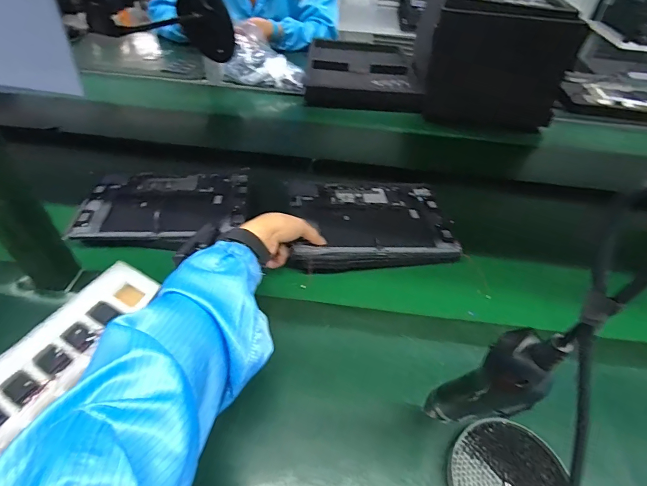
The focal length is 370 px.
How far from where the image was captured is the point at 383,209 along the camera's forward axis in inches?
24.21

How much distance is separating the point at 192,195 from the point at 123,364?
0.406 m

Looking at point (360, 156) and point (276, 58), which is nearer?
point (276, 58)

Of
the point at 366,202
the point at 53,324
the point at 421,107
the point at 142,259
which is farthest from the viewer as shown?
the point at 421,107

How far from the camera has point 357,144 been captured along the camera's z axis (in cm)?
111.8

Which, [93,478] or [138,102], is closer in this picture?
[93,478]

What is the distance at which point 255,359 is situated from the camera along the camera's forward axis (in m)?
0.335

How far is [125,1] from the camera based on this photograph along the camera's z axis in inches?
28.68

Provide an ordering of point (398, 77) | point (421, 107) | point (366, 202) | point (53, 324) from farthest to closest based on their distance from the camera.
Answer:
point (398, 77)
point (421, 107)
point (366, 202)
point (53, 324)

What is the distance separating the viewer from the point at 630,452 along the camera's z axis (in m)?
0.399

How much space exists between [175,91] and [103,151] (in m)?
0.270

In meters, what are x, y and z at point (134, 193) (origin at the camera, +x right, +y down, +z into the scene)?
(-0.315, -0.083, 0.621)

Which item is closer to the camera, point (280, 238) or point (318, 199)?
point (280, 238)

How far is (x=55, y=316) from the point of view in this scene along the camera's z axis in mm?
449

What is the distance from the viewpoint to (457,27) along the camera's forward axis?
0.831 meters

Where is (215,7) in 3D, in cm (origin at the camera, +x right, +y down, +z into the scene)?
(-24.2, -52.7, 82.5)

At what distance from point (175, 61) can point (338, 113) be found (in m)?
0.523

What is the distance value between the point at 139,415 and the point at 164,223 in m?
0.389

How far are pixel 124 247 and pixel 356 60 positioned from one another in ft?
2.771

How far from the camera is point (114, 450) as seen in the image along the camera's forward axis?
0.661 ft

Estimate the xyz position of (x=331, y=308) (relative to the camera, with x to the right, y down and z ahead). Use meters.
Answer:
(0.010, 0.086, 0.495)

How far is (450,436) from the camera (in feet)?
1.269

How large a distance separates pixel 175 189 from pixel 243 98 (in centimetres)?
49.5
